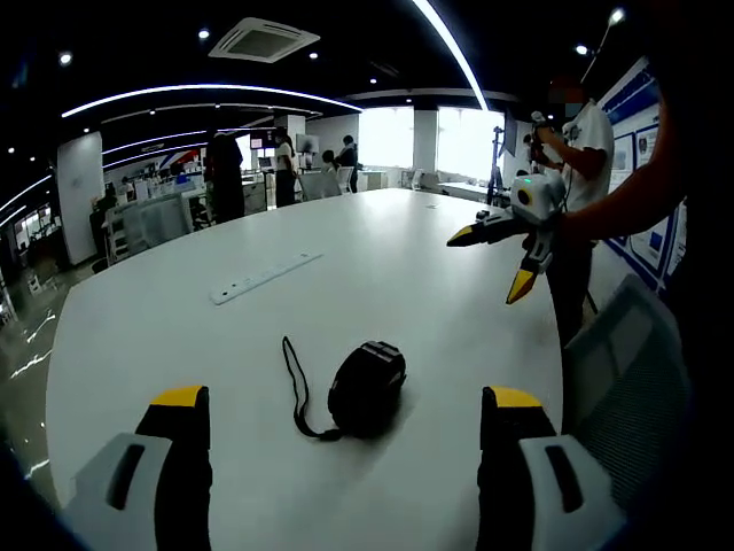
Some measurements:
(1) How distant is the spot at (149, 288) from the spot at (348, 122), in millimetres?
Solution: 7138 mm.
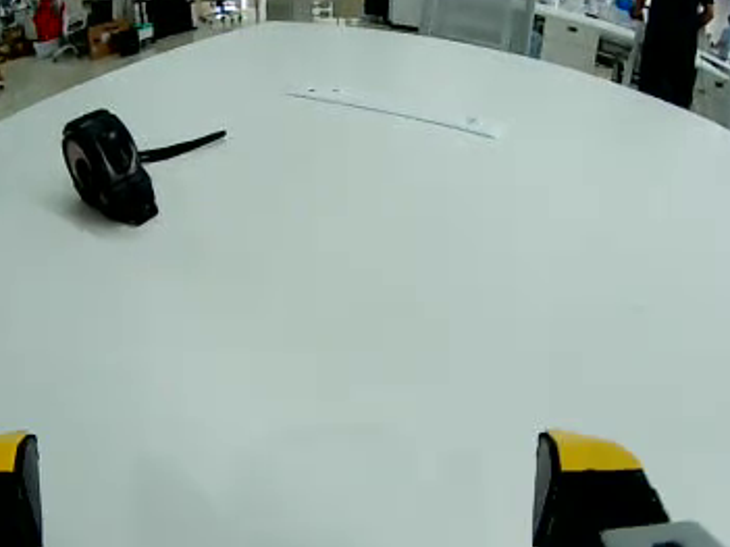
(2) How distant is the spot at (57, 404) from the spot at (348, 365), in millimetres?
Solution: 169 mm.
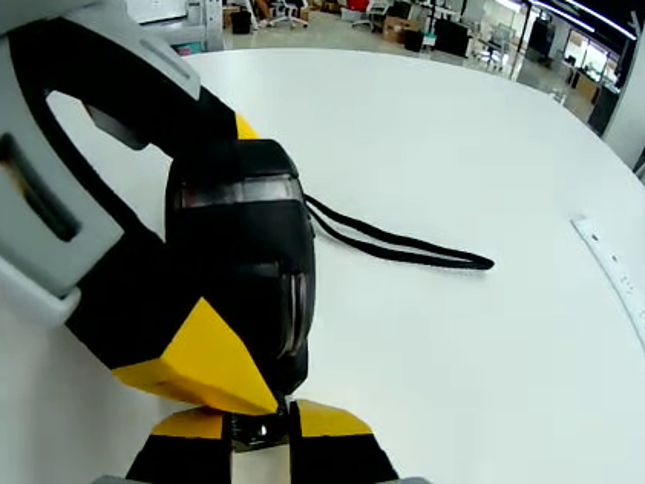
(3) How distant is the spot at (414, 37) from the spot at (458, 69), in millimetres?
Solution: 3869 mm.
